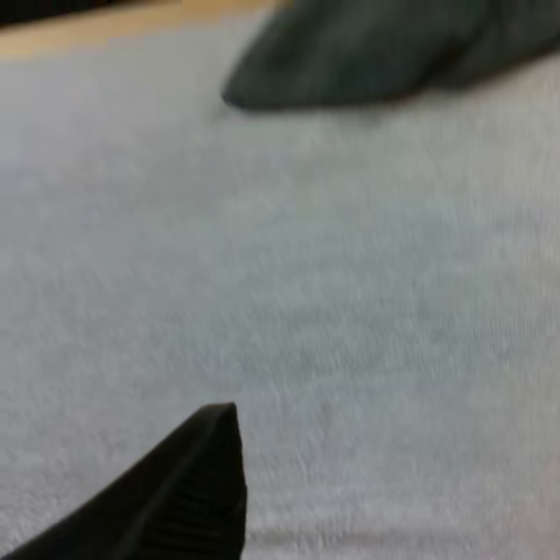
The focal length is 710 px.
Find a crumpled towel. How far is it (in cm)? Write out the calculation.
Position in the image: (392, 48)
Opposite edges: (243, 55), (541, 55)
Size in the image = 541 − 243 = 298 px
Real size ≈ 23.4 cm
Depth = focal length × real size ÷ size in the image = 710 × 23.4 ÷ 298 = 55.8 cm
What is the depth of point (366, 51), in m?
0.531
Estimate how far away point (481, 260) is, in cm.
47.6
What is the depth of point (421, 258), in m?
0.487
